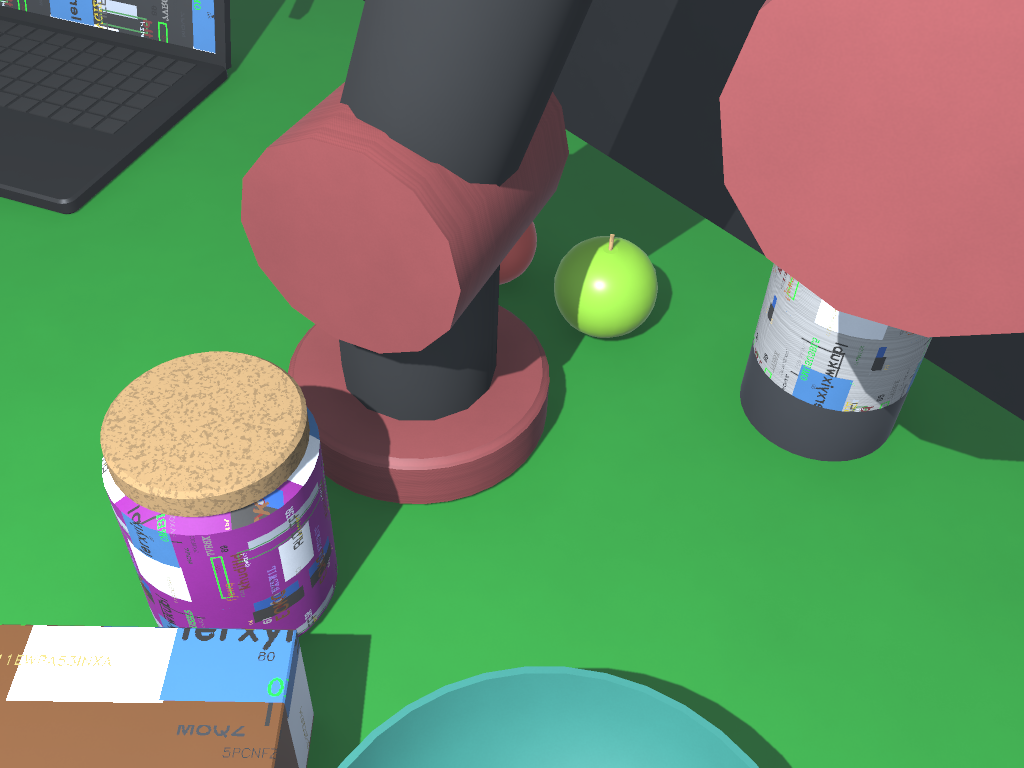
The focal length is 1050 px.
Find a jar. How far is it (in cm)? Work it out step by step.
Location: (221, 494)
Opposite edges: (115, 513), (325, 484)
Span in the image = √((325 - 115)² + (513 - 484)²) = 212 px
Physical span ≈ 8.4 cm
Distance = focal length × physical span / span in the image = 1050 × 8.4 / 212 = 41.6 cm
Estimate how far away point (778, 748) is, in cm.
45.8
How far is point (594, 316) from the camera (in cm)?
61.0
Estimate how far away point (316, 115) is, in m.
0.440
